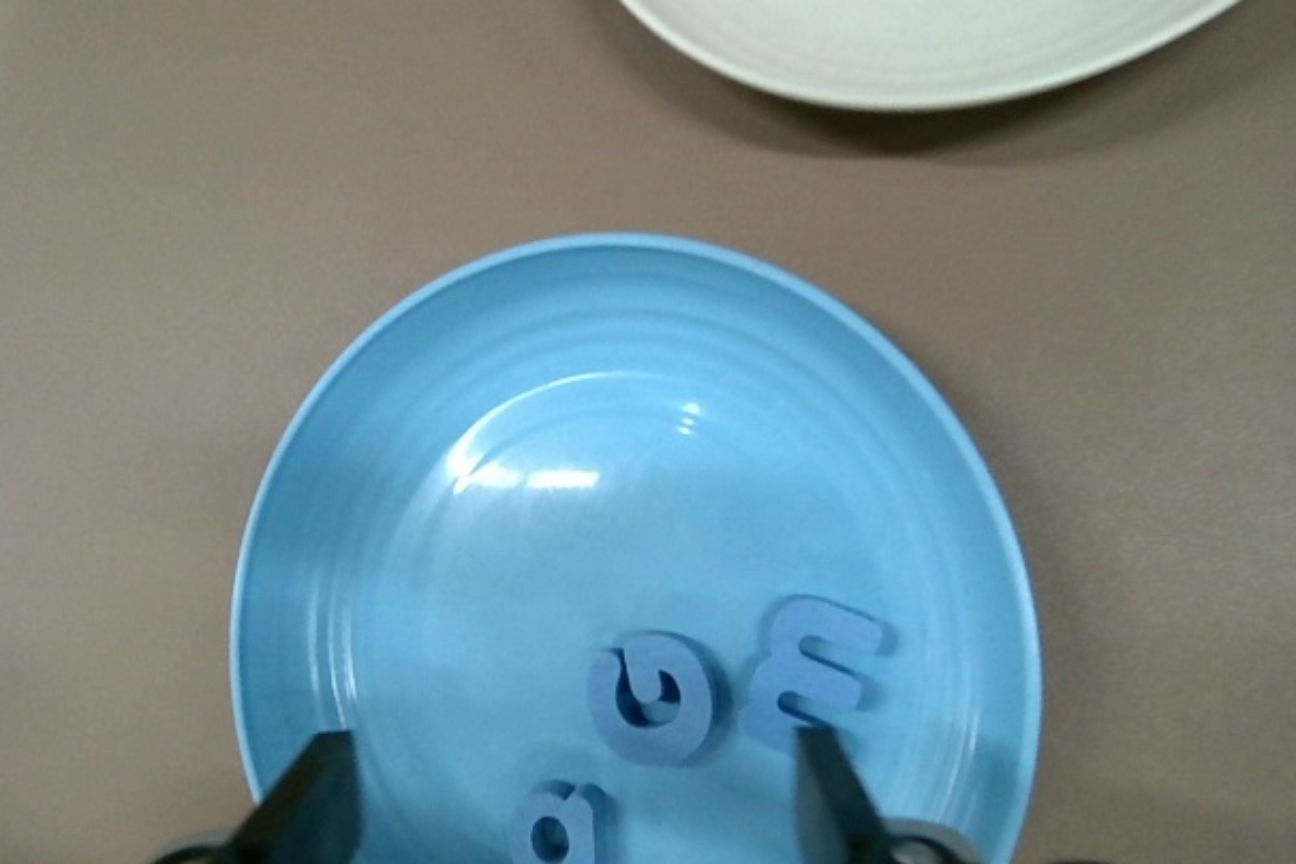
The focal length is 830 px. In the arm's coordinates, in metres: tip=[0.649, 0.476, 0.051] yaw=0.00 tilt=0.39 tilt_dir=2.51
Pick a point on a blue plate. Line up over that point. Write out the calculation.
Blue plate: pixel (599, 448)
Going straight down, the gripper lands at: (642, 705)
Gap right in the picture ≈ -0.012 m
Gap up in the picture ≈ 0.065 m
Picture right, in the arm's axes = (cos(yaw), sin(yaw)) = (cos(0.00), sin(0.00)) = (1.000, 0.000)
Picture up, in the arm's axes = (-sin(yaw), cos(yaw)) = (0.000, 1.000)
Move = gap right × picture right + gap up × picture up = -0.012 × (1.000, 0.000) + 0.065 × (0.000, 1.000) = (-0.012, 0.065) m
Goal = tip + move = (0.649, 0.476) + (-0.012, 0.065) = (0.637, 0.541) m
Length of the move = √((-0.012)² + 0.065²) = 0.066 m
Lined up to begin with (within 0.02 m)? 0.066 ≥ 0.02, so no
